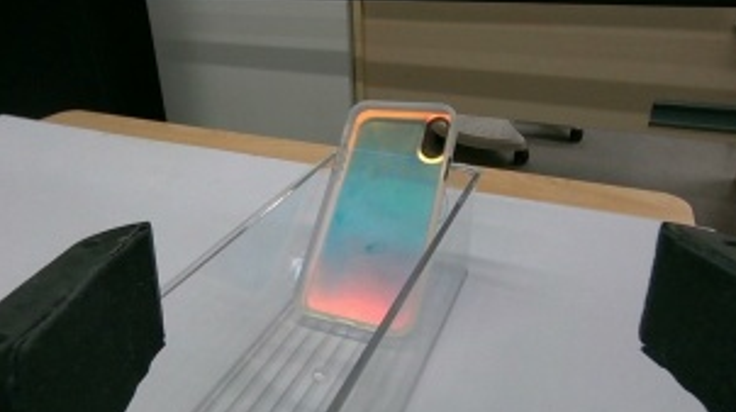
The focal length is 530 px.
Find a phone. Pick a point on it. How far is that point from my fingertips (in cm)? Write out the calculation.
Where the fingertips would meet: at (394, 240), depth ≈ 11.2 cm
Phone: at (383, 198), depth ≈ 32.8 cm
Ahead = object depth - fingertip depth = 32.8 - 11.2 = 21.6 cm
Right of the fingertips ≈ 1.1 cm
Down from the fingertips ≈ -1.3 cm
Straight-line distance = √(ahead² + right² + down²) = √(21.6² + 1.1² + (-1.3)²) = 21.7 cm
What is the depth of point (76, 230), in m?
0.42
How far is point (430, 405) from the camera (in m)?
0.25
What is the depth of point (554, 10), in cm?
128.0
